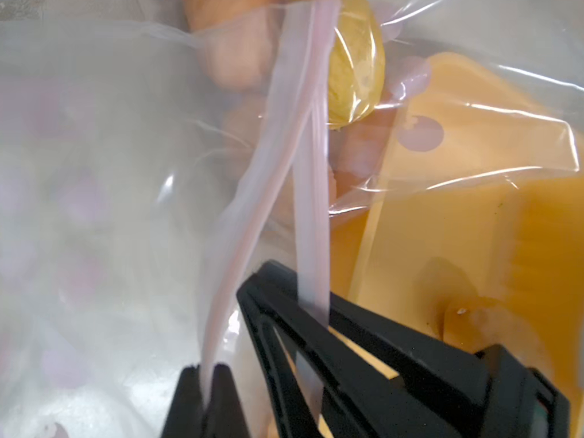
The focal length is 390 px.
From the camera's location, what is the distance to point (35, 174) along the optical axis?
0.207m

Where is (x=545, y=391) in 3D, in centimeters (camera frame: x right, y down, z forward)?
(8.2, 5.3, 16.1)

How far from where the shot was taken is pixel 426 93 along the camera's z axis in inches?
10.73

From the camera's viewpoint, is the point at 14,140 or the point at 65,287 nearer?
the point at 14,140

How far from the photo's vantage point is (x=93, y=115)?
223 millimetres

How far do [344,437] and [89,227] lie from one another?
17.7 centimetres

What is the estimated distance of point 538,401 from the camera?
0.516ft

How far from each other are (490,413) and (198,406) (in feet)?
0.319

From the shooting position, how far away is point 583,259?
413mm

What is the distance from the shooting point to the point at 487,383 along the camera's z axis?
151 millimetres

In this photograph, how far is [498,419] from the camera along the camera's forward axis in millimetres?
140

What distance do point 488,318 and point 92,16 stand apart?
363 mm

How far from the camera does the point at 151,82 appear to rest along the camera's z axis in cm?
24.1

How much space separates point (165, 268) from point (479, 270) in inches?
12.23

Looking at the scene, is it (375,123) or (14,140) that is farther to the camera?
(375,123)

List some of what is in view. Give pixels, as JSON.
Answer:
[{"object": "clear zipper bag", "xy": [6, 193]}]

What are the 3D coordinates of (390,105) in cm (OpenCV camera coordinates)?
(6.0, -7.1, 26.4)

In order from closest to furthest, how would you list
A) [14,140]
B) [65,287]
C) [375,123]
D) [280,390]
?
[280,390] < [14,140] < [65,287] < [375,123]
